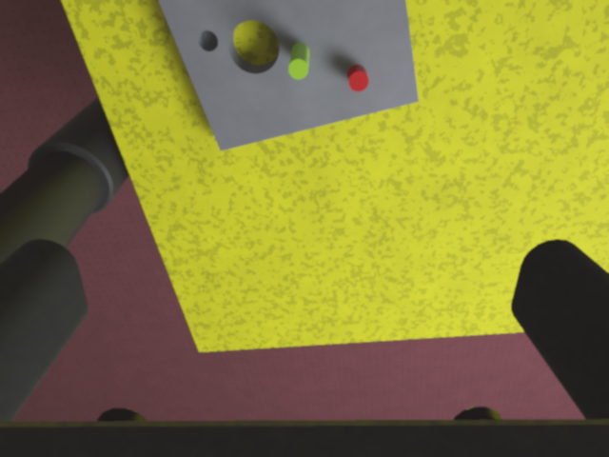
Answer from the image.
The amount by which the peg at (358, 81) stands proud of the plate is 0.021 m.
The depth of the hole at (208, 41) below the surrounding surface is 0.012 m.
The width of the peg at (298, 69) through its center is 0.015 m.
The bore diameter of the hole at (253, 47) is 0.044 m.
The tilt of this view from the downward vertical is 35 deg.
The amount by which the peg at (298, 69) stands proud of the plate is 0.054 m.
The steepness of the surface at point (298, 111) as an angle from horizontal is 0 deg.
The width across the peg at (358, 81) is 0.017 m.
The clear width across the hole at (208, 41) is 0.017 m.
